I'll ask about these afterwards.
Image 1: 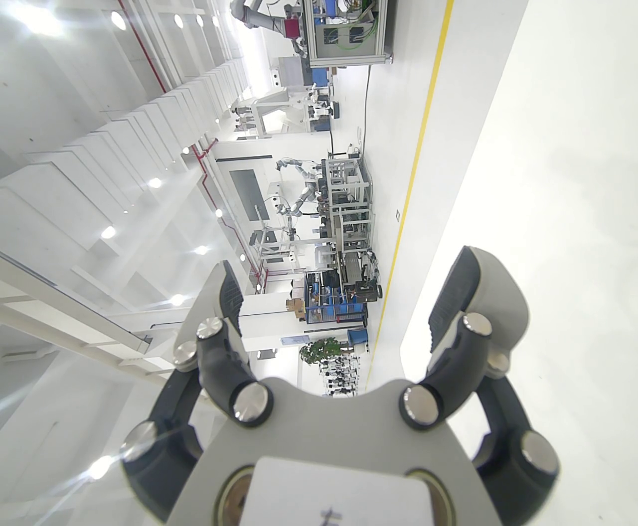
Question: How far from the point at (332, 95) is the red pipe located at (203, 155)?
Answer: Roughly 3.90 m in a straight line.

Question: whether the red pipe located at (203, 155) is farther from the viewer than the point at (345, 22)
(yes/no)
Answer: Yes.

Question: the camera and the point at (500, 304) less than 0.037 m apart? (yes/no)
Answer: No.

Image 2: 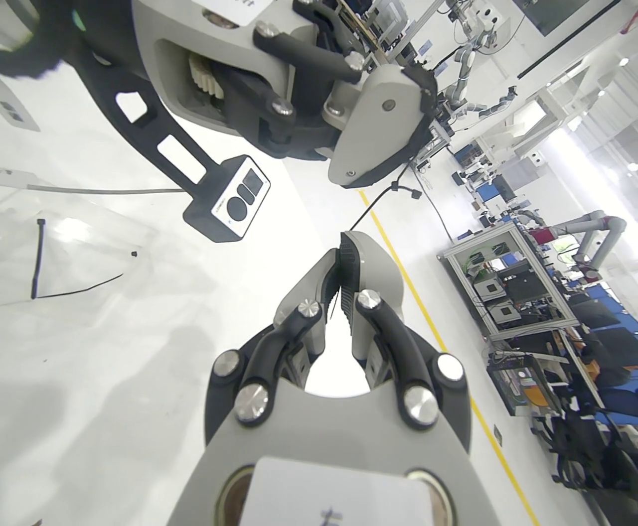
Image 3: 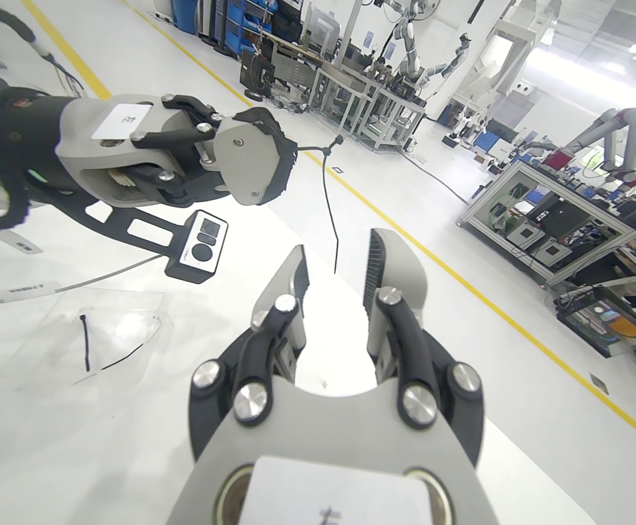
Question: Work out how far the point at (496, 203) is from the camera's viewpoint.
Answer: 2.62 m from the camera.

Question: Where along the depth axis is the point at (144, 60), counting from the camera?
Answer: It's about 2.49 m away.

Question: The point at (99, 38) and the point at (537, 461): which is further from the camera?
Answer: That would be the point at (99, 38).

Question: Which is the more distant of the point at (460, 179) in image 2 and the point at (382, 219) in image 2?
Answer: That's the point at (460, 179) in image 2.

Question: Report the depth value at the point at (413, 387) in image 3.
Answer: I'd estimate 0.06 m.

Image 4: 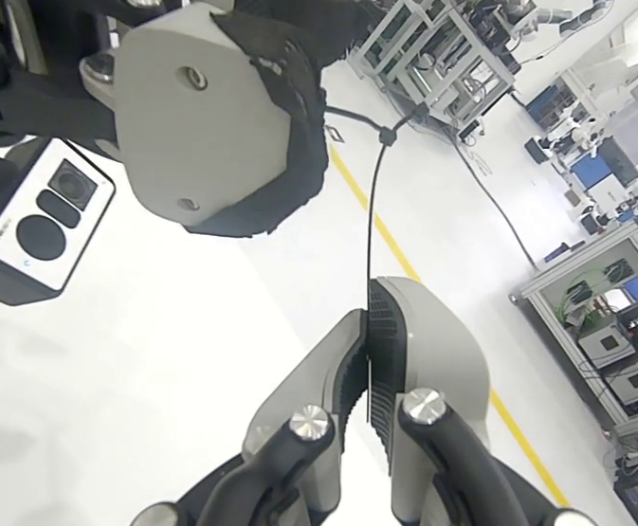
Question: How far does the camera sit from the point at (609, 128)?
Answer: Somewhere near 5.43 m.

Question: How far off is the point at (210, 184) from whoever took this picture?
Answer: I'd estimate 0.13 m.

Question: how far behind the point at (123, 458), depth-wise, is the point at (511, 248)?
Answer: Roughly 3.35 m.

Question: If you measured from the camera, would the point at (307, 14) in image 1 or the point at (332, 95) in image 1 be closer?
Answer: That's the point at (307, 14) in image 1.

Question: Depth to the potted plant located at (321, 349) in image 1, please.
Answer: 6.19 m from the camera.

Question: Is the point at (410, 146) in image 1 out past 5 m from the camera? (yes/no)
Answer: No.

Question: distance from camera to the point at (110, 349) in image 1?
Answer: The depth is 3.88 m.

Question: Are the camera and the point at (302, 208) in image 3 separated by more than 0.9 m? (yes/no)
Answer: Yes.

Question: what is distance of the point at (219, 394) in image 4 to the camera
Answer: Maybe 0.37 m.

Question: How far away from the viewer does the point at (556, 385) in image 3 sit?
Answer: About 1.54 m from the camera.

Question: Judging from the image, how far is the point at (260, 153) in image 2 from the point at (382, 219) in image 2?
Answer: It's about 2.02 m.

